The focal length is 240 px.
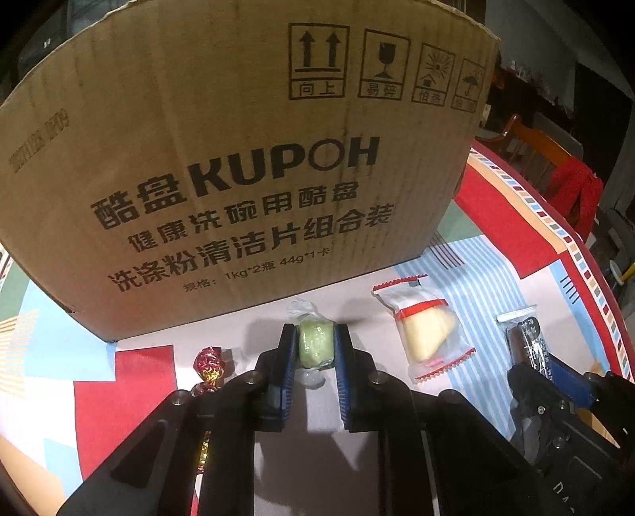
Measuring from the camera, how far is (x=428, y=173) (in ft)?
0.311

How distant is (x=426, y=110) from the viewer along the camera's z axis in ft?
0.222

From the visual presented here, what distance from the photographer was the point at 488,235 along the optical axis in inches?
7.03

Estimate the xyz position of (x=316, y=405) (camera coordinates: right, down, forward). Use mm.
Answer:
(1, 64, 104)

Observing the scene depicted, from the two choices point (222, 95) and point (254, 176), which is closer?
point (222, 95)

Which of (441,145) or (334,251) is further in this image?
(334,251)

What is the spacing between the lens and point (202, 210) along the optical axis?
7.4 cm

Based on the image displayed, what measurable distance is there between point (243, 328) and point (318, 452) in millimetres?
76

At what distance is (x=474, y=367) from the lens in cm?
11.1

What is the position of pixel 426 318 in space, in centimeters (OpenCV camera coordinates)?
(6.0, 2.6, 11.9)

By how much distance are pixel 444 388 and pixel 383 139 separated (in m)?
0.121

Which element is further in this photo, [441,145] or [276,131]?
[441,145]

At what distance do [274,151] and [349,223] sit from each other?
50mm

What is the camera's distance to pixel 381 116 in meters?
0.067

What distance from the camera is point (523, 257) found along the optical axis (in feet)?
0.537

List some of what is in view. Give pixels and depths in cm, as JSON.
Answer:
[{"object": "cardboard box", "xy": [238, 159], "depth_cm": 6.5}, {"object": "green candy", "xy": [316, 343], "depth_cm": 11.2}]

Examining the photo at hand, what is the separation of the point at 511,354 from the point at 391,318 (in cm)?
8.8

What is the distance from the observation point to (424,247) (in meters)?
0.149
